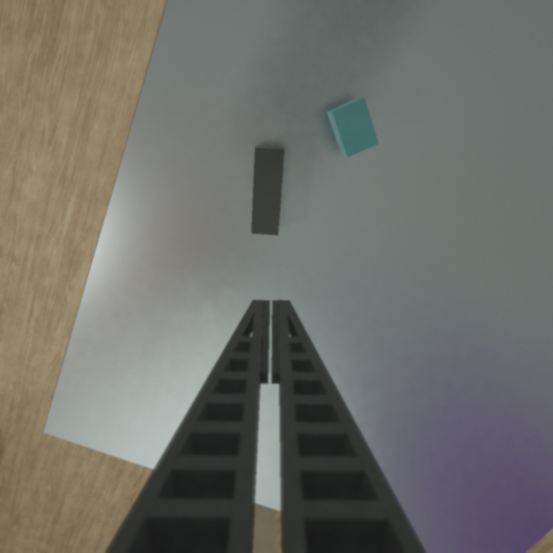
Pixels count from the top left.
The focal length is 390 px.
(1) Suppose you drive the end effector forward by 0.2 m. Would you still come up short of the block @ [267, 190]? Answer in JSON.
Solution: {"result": true}
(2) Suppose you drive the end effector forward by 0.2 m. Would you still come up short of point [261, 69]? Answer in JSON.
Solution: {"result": true}
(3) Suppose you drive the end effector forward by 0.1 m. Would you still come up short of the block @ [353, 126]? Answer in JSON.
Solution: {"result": true}
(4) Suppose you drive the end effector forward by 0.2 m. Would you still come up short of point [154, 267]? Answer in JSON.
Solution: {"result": true}
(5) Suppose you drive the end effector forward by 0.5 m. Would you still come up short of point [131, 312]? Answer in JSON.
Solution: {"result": false}
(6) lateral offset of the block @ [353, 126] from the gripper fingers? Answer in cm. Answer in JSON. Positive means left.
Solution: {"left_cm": -7.8}
